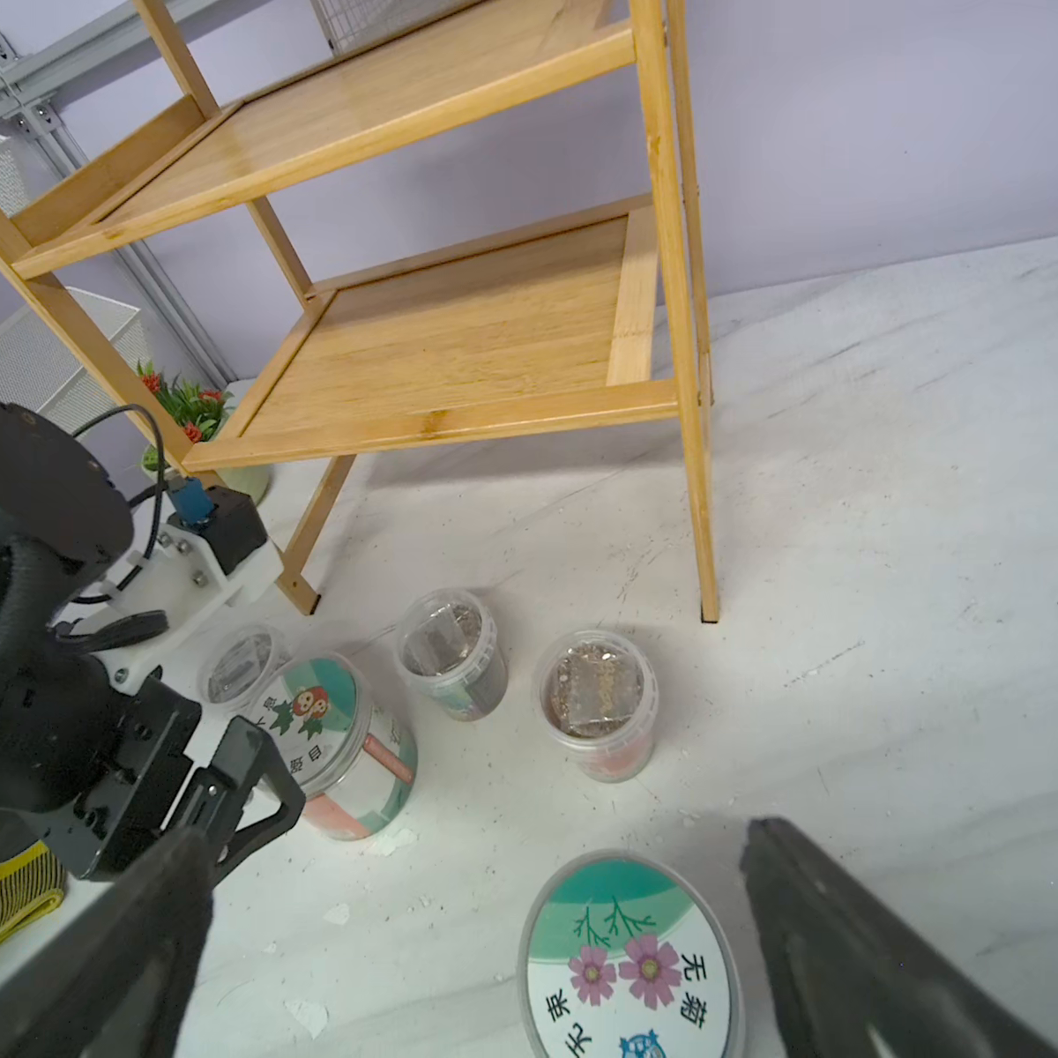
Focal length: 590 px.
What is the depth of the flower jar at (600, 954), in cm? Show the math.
Actual span ~ 8.1 cm
Edges: (519, 954), (731, 954)
Span in pixels = 731 - 519 = 212 px
Depth = focal length * actual span / span in pixels = 590 * 8.1 / 212 = 22.5 cm
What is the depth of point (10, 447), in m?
0.16
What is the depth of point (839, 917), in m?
0.07
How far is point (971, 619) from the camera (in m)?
0.35
